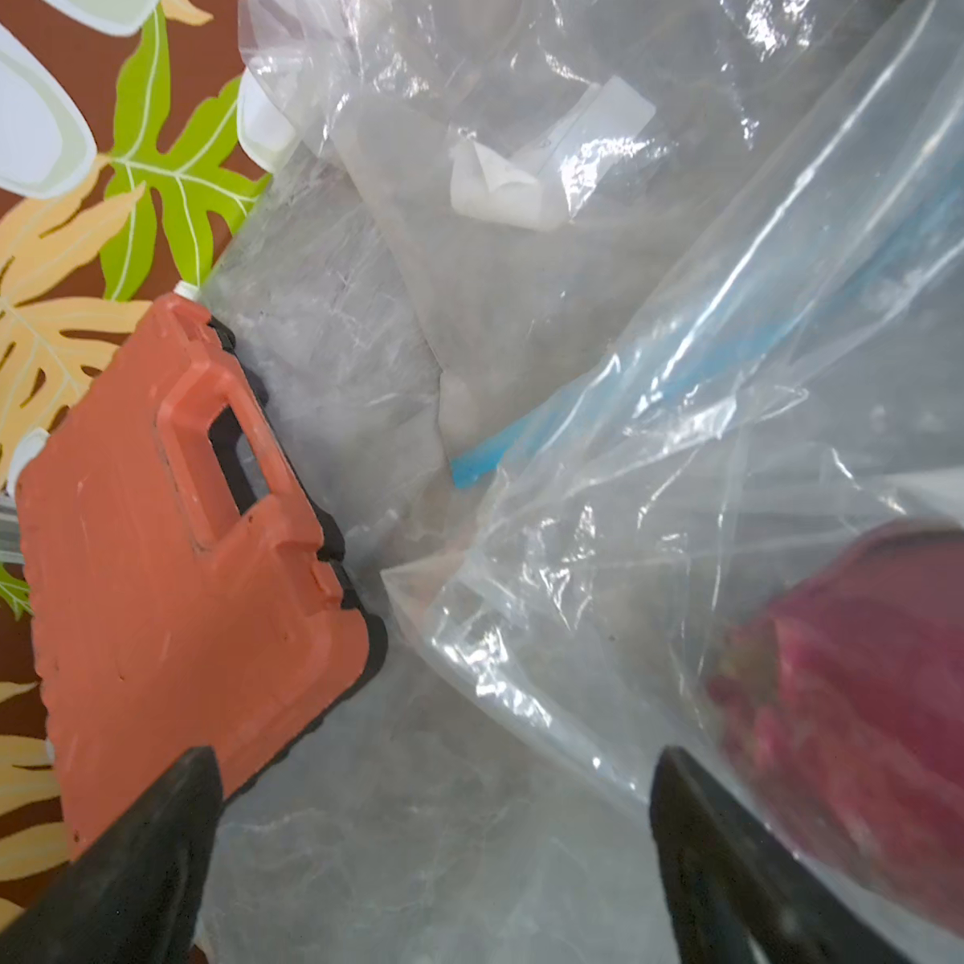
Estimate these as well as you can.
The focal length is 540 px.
Centering the tool tip on the orange tool case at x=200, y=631 calls for a sideways translation of 11.0 cm to the left.
